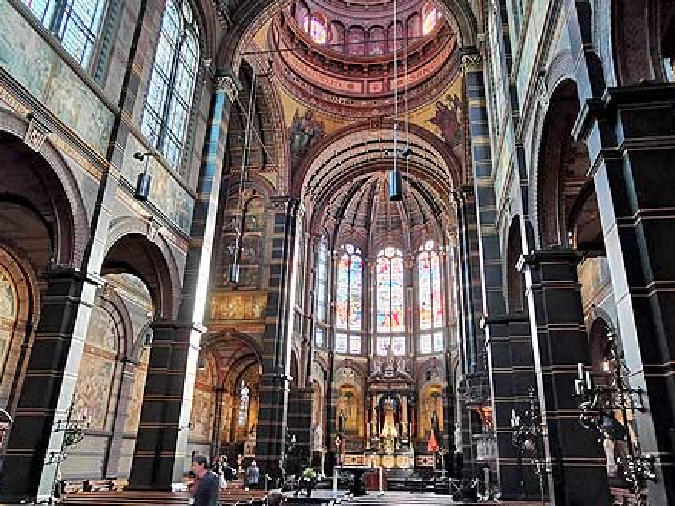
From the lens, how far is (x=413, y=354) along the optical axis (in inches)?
1150

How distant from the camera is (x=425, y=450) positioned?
26616mm

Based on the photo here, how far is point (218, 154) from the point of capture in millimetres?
14584

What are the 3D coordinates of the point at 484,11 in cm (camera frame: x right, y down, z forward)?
(398, -656, 1310)

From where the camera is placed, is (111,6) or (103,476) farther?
(103,476)

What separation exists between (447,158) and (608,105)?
17009 millimetres

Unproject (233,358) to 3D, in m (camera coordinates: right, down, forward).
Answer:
(-4.54, 4.63, 22.81)

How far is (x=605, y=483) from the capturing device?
661cm

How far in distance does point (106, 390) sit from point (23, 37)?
34.6ft

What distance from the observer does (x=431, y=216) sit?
3060cm

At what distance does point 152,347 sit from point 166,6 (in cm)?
858

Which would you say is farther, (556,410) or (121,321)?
(121,321)

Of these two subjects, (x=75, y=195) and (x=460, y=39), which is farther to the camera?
(x=460, y=39)

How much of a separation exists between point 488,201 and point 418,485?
14500mm

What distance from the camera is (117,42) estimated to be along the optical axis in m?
10.7

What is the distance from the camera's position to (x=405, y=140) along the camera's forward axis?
67.0 feet

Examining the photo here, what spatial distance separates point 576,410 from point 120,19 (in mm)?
11432

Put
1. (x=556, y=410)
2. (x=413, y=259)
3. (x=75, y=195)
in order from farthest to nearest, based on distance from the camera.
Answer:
(x=413, y=259) → (x=75, y=195) → (x=556, y=410)

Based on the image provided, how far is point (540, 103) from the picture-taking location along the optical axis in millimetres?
7216

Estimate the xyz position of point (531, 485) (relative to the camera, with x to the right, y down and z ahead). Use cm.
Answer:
(398, 475, 1023)

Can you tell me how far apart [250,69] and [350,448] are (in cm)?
1969

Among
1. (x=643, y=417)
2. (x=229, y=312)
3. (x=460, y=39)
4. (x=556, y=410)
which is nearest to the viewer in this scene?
(x=643, y=417)

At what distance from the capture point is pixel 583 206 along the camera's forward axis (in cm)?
918
